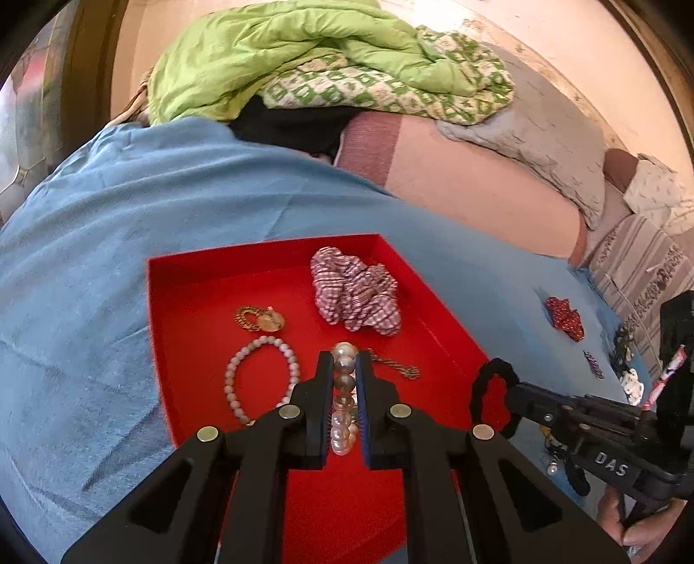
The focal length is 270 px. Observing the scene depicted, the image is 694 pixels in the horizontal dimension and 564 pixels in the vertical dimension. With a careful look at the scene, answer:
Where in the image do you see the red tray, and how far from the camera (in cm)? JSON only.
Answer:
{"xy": [182, 304], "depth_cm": 18.7}

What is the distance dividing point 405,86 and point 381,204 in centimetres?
27.5

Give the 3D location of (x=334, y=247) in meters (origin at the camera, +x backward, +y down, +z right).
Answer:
(-0.246, -0.040, -0.010)

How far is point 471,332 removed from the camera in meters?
0.280

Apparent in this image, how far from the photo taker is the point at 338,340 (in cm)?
21.7

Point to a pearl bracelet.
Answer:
(343, 391)

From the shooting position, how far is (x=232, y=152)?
0.350 m

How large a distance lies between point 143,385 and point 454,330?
260mm

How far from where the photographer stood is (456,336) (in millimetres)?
234

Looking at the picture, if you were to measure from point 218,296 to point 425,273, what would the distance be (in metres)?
0.249

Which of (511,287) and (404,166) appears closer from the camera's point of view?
(511,287)

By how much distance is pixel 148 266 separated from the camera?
0.527ft

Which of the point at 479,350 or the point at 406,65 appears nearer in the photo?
the point at 479,350

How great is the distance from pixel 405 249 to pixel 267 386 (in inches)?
10.55

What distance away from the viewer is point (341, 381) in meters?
0.113

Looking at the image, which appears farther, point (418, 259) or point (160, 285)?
point (418, 259)

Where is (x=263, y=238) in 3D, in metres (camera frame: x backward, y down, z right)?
(-0.283, -0.057, -0.091)

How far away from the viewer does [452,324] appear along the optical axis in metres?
0.235

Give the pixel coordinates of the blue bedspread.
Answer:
[109,226]

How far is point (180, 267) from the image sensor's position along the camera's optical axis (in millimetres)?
187
